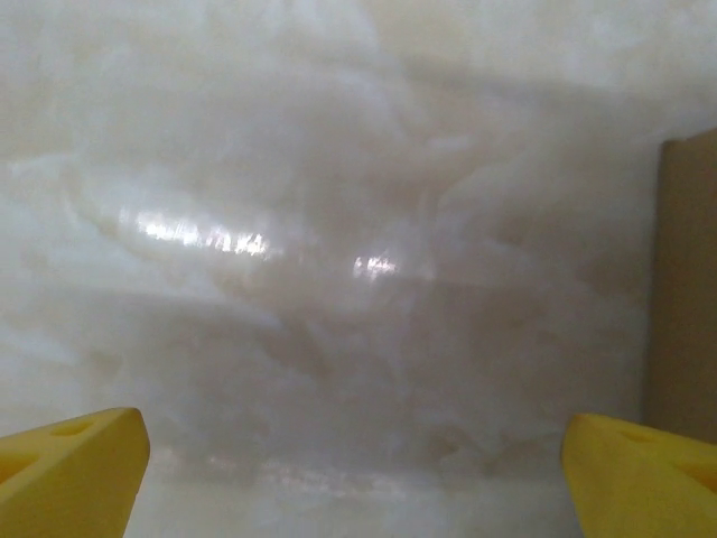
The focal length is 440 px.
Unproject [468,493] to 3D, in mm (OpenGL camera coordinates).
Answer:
(44, -83, -165)

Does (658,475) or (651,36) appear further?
(651,36)

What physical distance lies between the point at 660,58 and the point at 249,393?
0.605ft

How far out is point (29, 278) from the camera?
13.9 centimetres

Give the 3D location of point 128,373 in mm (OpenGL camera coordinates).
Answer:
(-75, -34, -146)

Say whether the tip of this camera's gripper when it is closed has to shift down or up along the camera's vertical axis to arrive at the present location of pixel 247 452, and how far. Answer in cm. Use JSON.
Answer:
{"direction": "down", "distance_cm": 2.9}

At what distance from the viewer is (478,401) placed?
161 mm

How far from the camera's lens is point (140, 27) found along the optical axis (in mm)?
133

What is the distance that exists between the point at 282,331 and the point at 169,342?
3.8 cm

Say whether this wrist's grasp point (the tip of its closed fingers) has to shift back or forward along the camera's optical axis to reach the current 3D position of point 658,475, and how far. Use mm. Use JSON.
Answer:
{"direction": "back", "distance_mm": 27}

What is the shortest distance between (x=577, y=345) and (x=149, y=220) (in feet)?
0.513

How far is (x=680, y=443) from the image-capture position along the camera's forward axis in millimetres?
76

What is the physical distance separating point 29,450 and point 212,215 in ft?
0.282

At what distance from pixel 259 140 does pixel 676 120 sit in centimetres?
14.7

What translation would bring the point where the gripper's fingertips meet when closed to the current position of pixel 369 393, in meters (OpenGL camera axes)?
(0.006, -0.009, -0.062)

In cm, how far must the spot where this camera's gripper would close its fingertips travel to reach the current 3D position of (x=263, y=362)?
6.5

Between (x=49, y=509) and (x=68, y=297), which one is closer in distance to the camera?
(x=49, y=509)

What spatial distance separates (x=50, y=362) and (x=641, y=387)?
211 mm

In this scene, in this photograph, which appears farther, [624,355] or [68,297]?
[624,355]

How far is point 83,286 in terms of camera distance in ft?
0.464

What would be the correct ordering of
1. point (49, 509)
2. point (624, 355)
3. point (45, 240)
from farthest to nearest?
1. point (624, 355)
2. point (45, 240)
3. point (49, 509)

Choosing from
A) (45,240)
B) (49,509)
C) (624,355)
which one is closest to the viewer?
(49,509)

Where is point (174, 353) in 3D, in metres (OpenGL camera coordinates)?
(-0.059, -0.027, -0.147)

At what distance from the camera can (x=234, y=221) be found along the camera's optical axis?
14.4 cm

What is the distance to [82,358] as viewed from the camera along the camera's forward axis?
0.144m

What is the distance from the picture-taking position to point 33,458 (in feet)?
0.231

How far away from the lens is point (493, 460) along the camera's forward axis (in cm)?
16.4
